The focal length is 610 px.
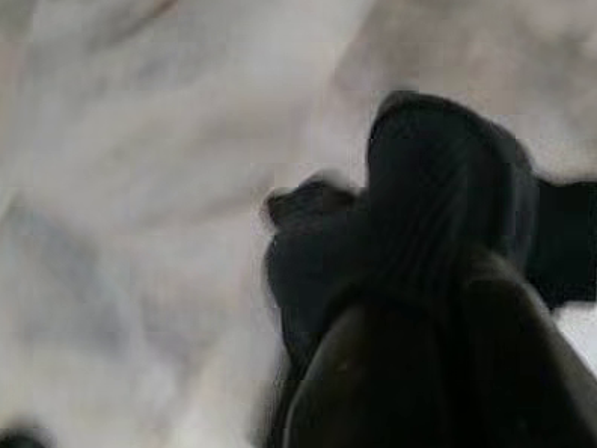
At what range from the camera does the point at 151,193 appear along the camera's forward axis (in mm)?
594

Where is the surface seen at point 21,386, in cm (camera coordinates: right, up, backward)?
(-26.4, -15.6, -59.8)

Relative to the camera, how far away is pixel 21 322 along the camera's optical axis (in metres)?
0.600

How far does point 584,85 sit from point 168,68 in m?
0.401

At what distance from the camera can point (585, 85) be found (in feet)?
1.834

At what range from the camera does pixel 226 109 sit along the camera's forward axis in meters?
0.590

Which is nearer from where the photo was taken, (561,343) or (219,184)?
(561,343)

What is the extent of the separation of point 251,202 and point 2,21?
32.2 cm

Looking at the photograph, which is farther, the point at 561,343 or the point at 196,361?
the point at 196,361

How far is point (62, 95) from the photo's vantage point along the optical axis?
2.001ft

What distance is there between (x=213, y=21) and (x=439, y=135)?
528mm

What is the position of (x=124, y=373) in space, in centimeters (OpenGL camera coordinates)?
(-16.4, -14.1, -58.9)

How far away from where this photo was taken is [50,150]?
1.994 ft

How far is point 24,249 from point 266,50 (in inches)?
12.00

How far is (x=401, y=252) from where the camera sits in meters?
0.081

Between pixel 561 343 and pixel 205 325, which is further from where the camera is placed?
pixel 205 325

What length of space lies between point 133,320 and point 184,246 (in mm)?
85

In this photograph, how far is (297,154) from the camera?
22.89 inches

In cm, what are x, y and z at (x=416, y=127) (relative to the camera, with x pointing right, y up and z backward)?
(2.3, 1.9, -11.8)

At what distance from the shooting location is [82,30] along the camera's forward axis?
0.612 m

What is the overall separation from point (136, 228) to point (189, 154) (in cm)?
8.7
